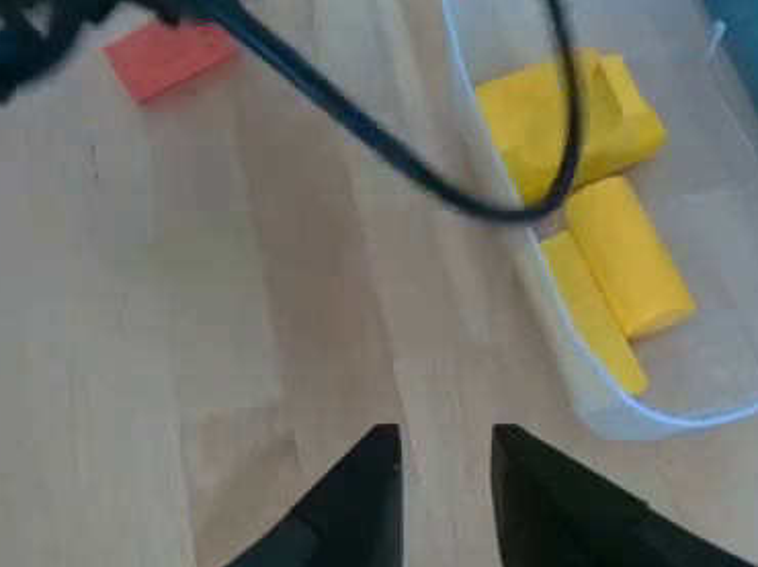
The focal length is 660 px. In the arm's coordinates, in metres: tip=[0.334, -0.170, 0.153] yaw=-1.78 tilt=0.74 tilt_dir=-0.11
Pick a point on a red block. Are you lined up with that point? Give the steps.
Red block: at (162, 54)
Going straight down, the gripper lands at: (458, 545)
Error right in the image ≈ -0.142 m
Error up in the image ≈ 0.237 m
Image right, in the arm's axes = (cos(yaw), sin(yaw)) = (cos(-1.78), sin(-1.78)) = (-0.208, -0.978)
Image up, in the arm's axes = (-sin(yaw), cos(yaw)) = (0.978, -0.208)
Move = error right × image right + error up × image up = -0.142 × (-0.208, -0.978) + 0.237 × (0.978, -0.208) = (0.261, 0.090) m
Goal = tip + move = (0.334, -0.170) + (0.261, 0.090) = (0.595, -0.080) m
Distance to move = √(0.261² + 0.090²) = 0.276 m
Lined up (within 0.02 m)? 0.276 ≥ 0.02, so no
